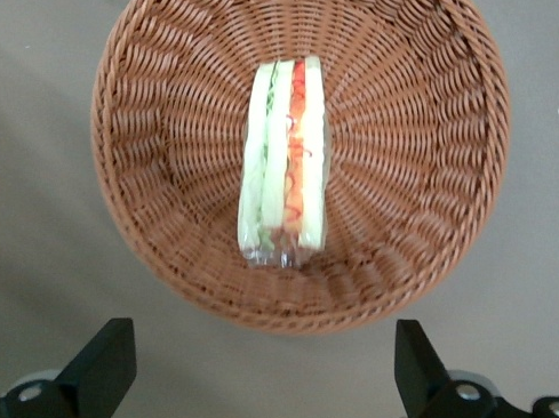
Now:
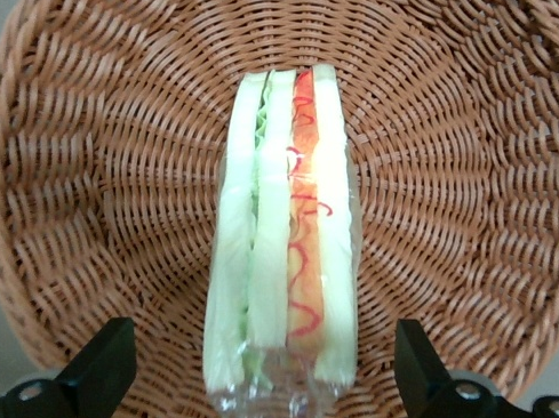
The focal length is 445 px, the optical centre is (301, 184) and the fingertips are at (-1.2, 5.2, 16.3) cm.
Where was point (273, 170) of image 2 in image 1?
[277, 130]
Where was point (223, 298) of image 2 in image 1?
[247, 202]
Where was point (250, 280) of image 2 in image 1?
[262, 194]
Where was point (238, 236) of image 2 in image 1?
[255, 169]
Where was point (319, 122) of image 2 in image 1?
[307, 98]
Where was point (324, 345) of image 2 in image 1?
[303, 227]
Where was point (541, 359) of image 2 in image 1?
[460, 251]
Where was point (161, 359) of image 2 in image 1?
[212, 257]
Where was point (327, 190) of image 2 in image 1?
[309, 141]
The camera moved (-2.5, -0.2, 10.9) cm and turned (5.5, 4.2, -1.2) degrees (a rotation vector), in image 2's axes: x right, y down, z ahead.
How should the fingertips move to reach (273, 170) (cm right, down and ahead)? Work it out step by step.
Same point in image 1: (277, 130)
Lens distortion: small
Without the rotation = (277, 130) rotated by (-5.5, -4.2, 1.2) degrees = (245, 172)
Parallax in x = 245 − 273 = -28 px
Pixels from centre = 245 − 301 = -56 px
Depth = (focal length × move right − pixels from centre × move ahead) ÷ parallax = (445 × (-2.5) − (-56) × 10.9) ÷ (-28) = (-1112.5 − (-610.4)) ÷ (-28) = -502.1 ÷ (-28) = 17.9 cm
Right of the camera = (x − centre x) × depth ÷ focal length = (273 − 301) × 17.9 ÷ 445 = -1.1 cm
Down from the camera = (y − centre y) × depth ÷ focal length = (170 − 184) × 17.9 ÷ 445 = -0.6 cm
Offset = (right, down, depth) − fingertips = (-1.1, -0.6, 17.9) − (-1.2, 5.2, 16.3) = (0.1, -5.8, 1.6) cm
Between the fingers? no
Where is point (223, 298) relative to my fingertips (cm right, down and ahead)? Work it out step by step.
Same point in image 1: (247, 202)
Lens distortion: small
Without the rotation = (247, 202) rotated by (-5.5, -4.2, 1.2) degrees = (212, 244)
Parallax in y = 244 − 298 = -54 px
Pixels from centre = 244 − 184 = 60 px
Depth = (focal length × move down − pixels from centre × move ahead) ÷ parallax = (445 × (-0.2) − 60 × 10.9) ÷ (-54) = (-89 − 654) ÷ (-54) = -743 ÷ (-54) = 13.8 cm
Right of the camera = (x − centre x) × depth ÷ focal length = (223 − 301) × 13.8 ÷ 445 = -2.4 cm
Down from the camera = (y − centre y) × depth ÷ focal length = (298 − 184) × 13.8 ÷ 445 = 3.5 cm
Offset = (right, down, depth) − fingertips = (-2.4, 3.5, 13.8) − (-1.2, 5.2, 16.3) = (-1.2, -1.7, -2.5) cm
Between the fingers? no
